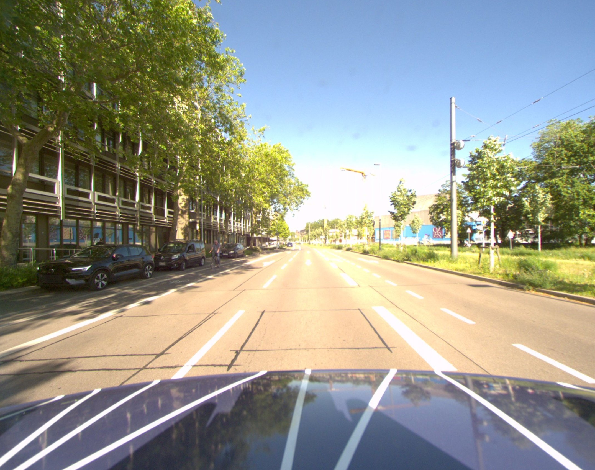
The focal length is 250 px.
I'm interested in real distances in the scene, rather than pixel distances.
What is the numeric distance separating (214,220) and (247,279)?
28157 millimetres

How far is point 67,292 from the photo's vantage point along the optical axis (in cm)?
946

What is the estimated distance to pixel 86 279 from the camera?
8.68 meters

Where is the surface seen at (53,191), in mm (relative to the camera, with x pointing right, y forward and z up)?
(-16324, 17827, 2856)

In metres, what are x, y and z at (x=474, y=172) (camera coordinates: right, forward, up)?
(7.46, 10.35, 2.62)

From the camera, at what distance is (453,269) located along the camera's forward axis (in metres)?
11.0

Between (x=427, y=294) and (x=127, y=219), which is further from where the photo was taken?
(x=127, y=219)

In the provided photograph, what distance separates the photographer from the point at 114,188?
2351 centimetres

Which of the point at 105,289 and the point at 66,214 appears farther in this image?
the point at 66,214

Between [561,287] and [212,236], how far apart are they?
38.7m

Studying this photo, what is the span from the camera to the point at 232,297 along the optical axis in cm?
789

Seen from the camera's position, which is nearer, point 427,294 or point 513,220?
point 427,294

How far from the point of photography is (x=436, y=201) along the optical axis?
5395 cm

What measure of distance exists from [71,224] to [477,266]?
2691cm

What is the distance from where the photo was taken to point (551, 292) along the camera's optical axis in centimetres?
614

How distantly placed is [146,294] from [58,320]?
109 inches

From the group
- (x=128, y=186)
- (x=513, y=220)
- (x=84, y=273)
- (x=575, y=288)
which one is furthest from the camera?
(x=513, y=220)

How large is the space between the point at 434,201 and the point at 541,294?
177 ft

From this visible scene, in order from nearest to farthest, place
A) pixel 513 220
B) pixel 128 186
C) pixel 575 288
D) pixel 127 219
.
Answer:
pixel 575 288 < pixel 127 219 < pixel 128 186 < pixel 513 220

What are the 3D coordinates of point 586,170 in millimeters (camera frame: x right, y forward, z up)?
(37963, 31605, 8424)

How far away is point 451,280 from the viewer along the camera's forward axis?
9.50m

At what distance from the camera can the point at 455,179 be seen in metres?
14.6

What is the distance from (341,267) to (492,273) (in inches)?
313
